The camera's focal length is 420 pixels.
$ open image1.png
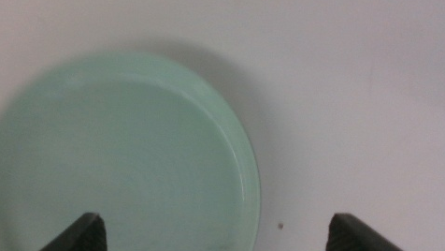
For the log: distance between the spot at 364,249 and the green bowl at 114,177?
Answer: 217 mm
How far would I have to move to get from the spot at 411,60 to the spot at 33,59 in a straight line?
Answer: 265 mm
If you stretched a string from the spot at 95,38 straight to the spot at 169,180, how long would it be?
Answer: 123 mm
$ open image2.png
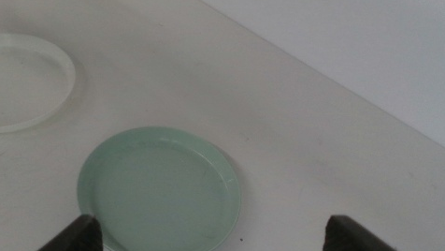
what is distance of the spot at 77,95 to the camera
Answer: 583 mm
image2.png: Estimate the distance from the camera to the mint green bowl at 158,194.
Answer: 496 mm
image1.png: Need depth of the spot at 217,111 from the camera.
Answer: 282 mm
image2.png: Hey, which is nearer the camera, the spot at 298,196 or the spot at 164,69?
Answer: The spot at 298,196
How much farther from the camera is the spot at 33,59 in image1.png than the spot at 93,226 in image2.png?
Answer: 206 mm
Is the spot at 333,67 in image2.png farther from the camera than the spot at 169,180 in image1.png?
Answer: Yes
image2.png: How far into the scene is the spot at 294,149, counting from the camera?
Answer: 590 mm
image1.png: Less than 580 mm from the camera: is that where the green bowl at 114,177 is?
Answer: Yes
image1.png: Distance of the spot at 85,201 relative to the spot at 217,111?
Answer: 110 mm
